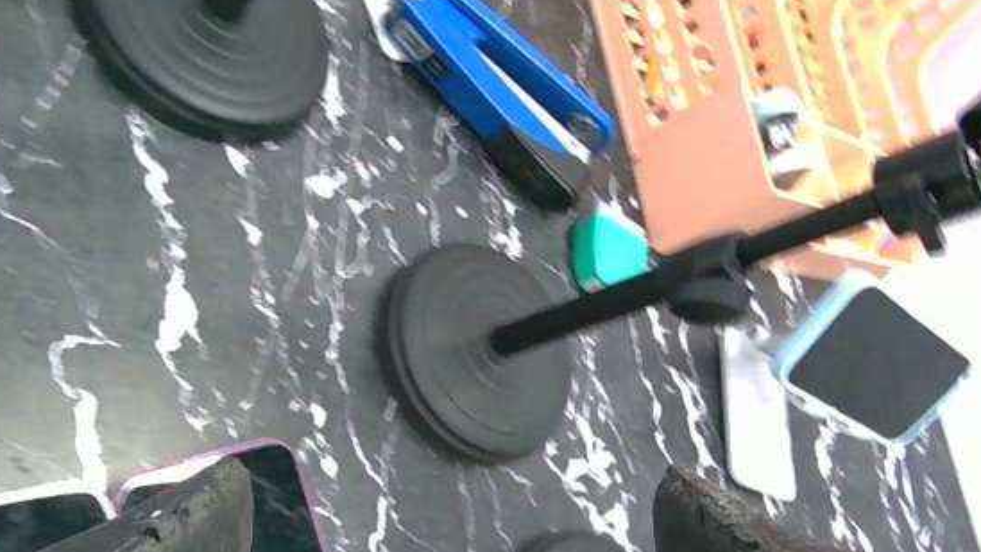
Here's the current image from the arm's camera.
1. What should the robot do to move the phone at pixel (869, 370) to where the blue stapler at pixel (541, 128) is? Give the distances along the camera's left/right, up/down and forward/back. Give it in m. Use signs: + is left and down and forward. Format: JSON
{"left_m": 0.198, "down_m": -0.133, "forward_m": -0.029}
2. Toward which side of the frame must the stand at pixel (199, 20) be moved to get to the blue stapler? Say left or right. Format: JSON
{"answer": "right"}
3. To get the stand at pixel (199, 20) onto the blue stapler, is the required image direction down or up? Format: JSON
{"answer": "down"}
